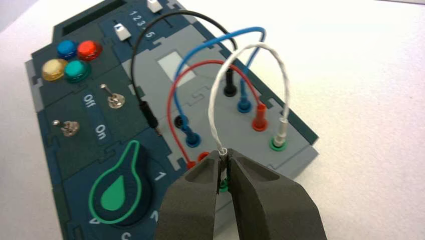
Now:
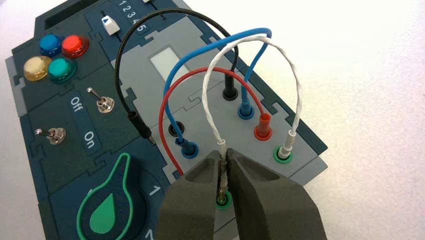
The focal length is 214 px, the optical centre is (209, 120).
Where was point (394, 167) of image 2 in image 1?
[384, 163]
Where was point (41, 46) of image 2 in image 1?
[58, 50]
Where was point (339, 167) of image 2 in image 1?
[333, 163]
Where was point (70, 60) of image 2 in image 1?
[85, 62]
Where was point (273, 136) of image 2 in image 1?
[269, 128]
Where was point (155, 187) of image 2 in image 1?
[161, 173]
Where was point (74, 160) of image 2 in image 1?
[86, 150]
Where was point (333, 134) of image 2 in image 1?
[327, 133]
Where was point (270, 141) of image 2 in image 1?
[266, 132]
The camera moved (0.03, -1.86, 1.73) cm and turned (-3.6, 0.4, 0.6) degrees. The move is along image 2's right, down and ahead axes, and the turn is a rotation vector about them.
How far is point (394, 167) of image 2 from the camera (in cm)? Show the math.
Same point in image 1: (384, 163)
Lens distortion: small
With the camera's turn undone = (384, 163) rotated by (3.6, -0.4, -0.6) degrees = (380, 147)
Disparity in y = 147 − 167 = -20 px
Pixels from centre = 147 − 120 = 27 px
Depth = (focal length × move down − pixels from centre × move ahead) / disparity = (214 × (-1.86) − 27 × 1.73) / (-20) = (-398.04 − 46.71) / (-20) = -444.75 / (-20) = 22.2 cm
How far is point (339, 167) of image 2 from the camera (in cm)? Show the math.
Same point in image 1: (333, 163)
Lens distortion: small
With the camera's turn undone = (333, 163) rotated by (3.6, -0.4, -0.6) degrees = (330, 148)
Disparity in y = 148 − 167 = -19 px
Pixels from centre = 148 − 120 = 28 px
Depth = (focal length × move down − pixels from centre × move ahead) / disparity = (214 × (-1.86) − 28 × 1.73) / (-19) = (-398.04 − 48.44) / (-19) = -446.48 / (-19) = 23.5 cm
